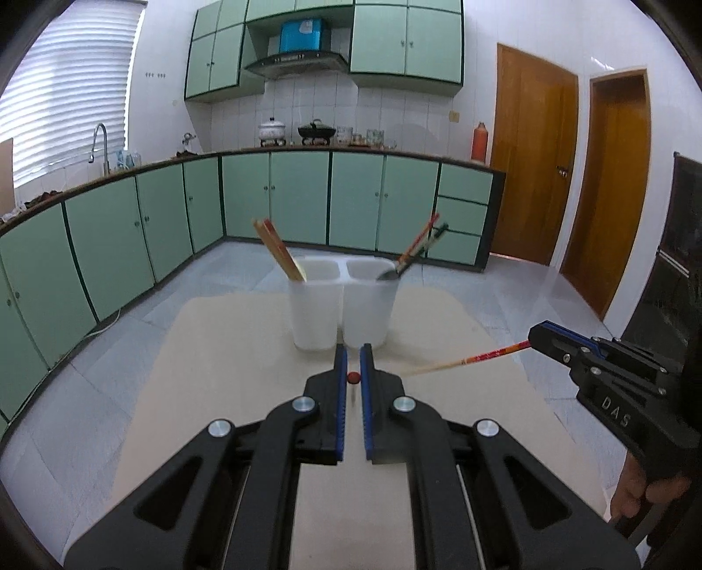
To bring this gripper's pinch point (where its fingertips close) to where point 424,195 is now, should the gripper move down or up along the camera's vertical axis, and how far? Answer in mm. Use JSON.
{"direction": "up", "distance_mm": 656}

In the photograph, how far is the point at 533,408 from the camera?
296mm

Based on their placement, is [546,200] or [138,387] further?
[546,200]

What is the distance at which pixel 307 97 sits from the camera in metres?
1.967

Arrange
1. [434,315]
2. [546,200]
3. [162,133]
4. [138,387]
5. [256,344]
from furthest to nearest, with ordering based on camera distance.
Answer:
[546,200] > [162,133] > [138,387] > [434,315] > [256,344]

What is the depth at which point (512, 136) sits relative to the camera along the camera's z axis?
1.767m

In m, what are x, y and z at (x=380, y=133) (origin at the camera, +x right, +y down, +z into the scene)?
(0.193, -1.078, 1.656)

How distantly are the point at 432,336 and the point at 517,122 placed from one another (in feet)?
7.716

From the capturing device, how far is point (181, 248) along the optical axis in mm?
1618

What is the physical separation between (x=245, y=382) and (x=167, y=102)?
8.414ft

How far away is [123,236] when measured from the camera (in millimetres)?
1071

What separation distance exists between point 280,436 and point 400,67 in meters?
2.050

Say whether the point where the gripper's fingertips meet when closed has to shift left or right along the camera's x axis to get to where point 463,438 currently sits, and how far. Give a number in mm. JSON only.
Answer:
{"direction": "right", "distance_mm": 34}

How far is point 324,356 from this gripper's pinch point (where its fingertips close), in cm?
27.2

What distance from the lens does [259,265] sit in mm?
1804

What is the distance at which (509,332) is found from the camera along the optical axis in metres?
1.282

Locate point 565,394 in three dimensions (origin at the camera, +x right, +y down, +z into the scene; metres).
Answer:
(0.981, 0.496, 0.882)

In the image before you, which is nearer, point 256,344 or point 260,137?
point 256,344

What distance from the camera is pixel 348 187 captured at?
1790mm

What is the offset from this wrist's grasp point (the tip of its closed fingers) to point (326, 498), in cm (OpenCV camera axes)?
(-2.6, 17.4, 7.5)

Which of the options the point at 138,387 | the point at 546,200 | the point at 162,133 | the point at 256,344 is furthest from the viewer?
the point at 546,200

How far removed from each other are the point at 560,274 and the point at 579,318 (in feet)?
2.742

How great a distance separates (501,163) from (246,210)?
7.287ft

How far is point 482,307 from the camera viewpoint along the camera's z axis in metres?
1.487

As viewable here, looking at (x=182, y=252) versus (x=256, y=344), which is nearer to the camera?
(x=256, y=344)

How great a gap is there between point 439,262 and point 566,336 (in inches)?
73.56

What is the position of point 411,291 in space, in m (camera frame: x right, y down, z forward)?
(0.126, 0.008, 0.573)
